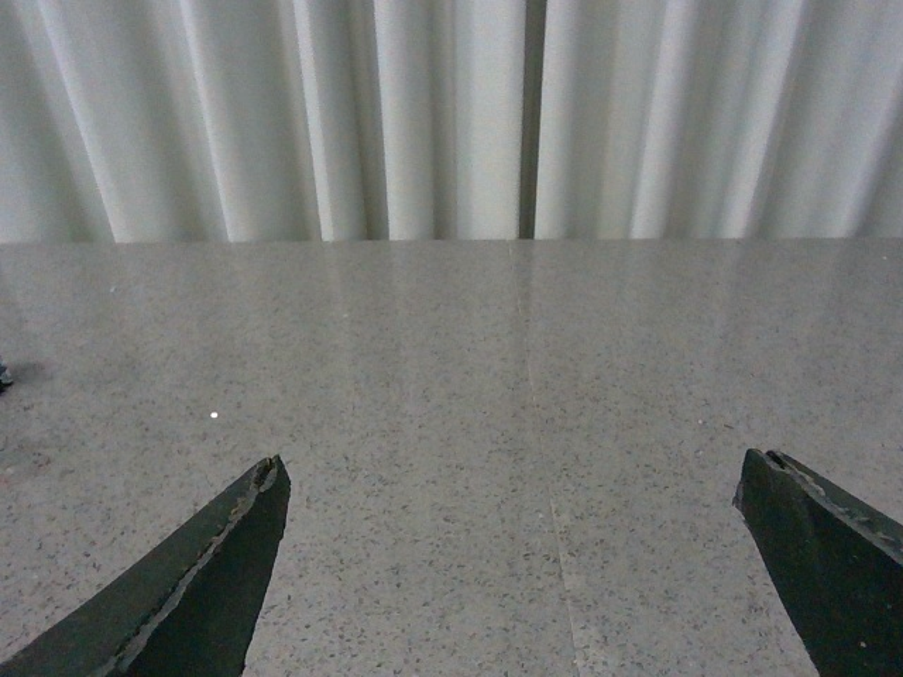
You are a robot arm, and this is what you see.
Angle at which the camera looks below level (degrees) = 30
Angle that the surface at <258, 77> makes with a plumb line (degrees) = 2
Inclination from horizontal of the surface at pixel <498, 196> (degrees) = 89
